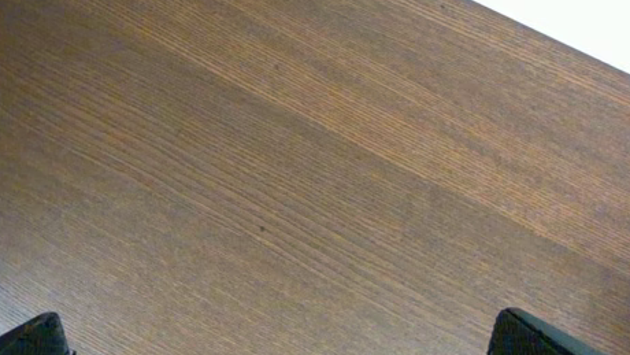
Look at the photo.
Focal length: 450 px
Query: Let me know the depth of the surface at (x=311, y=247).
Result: Approximately 34.6cm
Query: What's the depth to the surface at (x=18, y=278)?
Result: Approximately 32.8cm
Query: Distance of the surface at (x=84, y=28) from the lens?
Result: Approximately 35.2cm
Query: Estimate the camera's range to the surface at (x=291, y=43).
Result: Approximately 36.2cm
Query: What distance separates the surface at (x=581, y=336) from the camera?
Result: Approximately 35.0cm
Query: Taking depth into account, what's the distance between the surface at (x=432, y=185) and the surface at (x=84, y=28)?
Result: Approximately 31.0cm
